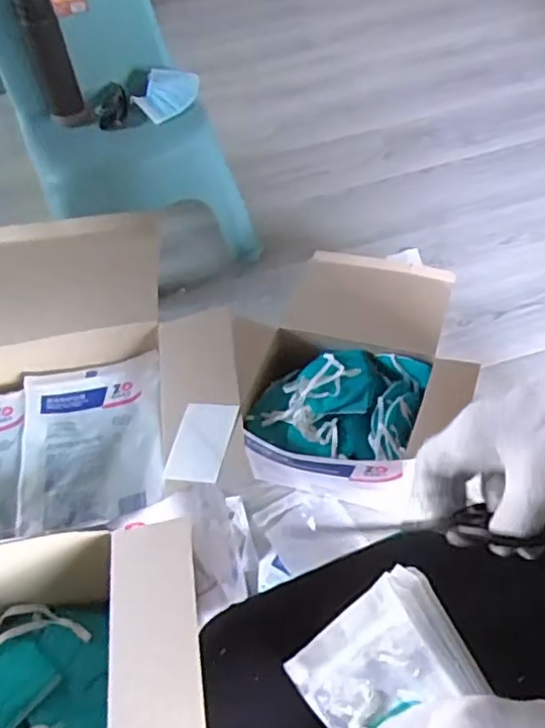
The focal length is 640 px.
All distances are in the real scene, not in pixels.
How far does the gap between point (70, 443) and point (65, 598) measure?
0.146 meters

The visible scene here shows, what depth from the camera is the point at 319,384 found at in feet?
3.292

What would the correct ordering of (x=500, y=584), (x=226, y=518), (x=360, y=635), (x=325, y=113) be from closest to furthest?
(x=360, y=635) < (x=500, y=584) < (x=226, y=518) < (x=325, y=113)

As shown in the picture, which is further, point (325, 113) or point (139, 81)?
point (325, 113)

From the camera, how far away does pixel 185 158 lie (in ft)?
4.412

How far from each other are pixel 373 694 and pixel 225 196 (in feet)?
3.887

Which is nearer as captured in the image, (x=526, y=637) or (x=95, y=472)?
(x=526, y=637)

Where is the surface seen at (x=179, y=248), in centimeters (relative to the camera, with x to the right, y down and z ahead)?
(-20.1, -25.1, 141.9)

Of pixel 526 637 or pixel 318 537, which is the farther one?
pixel 318 537

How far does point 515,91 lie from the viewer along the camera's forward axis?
1802 millimetres

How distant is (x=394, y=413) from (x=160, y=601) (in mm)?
596

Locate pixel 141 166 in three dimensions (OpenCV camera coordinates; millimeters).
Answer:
(-257, -391, 1296)

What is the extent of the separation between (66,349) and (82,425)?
0.081 m

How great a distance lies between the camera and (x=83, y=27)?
51.65 inches

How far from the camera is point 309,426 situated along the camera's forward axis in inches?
38.94

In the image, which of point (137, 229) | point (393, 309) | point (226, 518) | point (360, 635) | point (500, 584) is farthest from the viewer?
point (393, 309)

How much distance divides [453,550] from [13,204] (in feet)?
5.069

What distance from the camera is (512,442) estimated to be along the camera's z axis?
377 mm

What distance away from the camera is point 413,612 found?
35.1 cm

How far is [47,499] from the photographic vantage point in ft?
1.880

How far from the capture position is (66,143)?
1.239 m

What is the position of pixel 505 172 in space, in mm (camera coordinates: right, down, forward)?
(588, -485, 1587)

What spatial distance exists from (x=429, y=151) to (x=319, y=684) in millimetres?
1501
